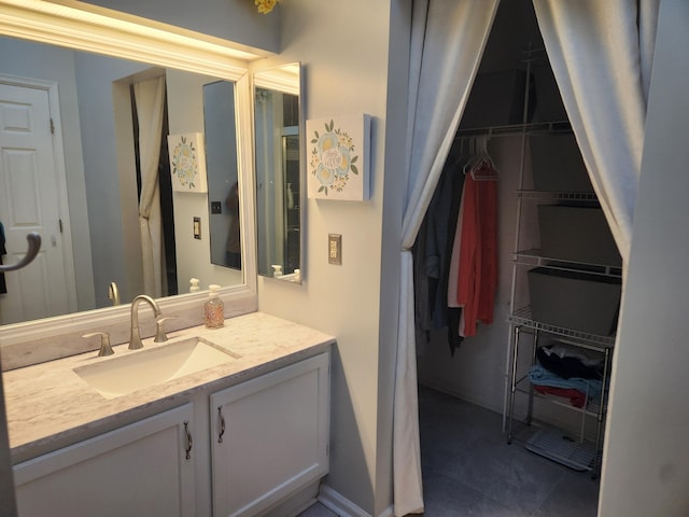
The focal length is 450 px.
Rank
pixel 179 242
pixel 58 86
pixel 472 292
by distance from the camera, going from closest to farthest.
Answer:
pixel 58 86, pixel 179 242, pixel 472 292

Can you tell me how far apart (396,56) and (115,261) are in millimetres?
1424

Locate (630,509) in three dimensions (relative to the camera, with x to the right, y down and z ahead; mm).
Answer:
(807, 710, 1281)

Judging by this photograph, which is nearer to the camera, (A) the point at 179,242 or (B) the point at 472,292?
(A) the point at 179,242

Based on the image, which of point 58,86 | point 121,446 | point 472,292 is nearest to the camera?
point 121,446

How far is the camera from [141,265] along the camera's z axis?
79.4 inches

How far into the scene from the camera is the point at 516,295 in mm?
2859

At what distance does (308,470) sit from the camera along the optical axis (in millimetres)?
2027

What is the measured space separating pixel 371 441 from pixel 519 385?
55.0 inches

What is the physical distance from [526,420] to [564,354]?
61 centimetres

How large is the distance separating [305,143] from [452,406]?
2.07 m

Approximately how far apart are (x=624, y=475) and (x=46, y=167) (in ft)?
7.09

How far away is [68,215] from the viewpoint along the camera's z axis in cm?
176

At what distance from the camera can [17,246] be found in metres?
1.63

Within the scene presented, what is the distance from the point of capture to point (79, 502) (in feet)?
4.42

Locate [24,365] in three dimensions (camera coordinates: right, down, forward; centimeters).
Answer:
(-119, 40, 168)

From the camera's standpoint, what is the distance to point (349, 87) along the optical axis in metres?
1.85

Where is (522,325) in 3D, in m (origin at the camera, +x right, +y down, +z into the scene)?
(1.03, 0.39, 2.62)

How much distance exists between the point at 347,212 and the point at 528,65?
153 cm

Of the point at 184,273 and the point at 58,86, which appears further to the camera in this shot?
the point at 184,273

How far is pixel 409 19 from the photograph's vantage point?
178 centimetres

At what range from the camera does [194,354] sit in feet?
6.61

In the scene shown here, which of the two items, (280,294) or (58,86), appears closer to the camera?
(58,86)
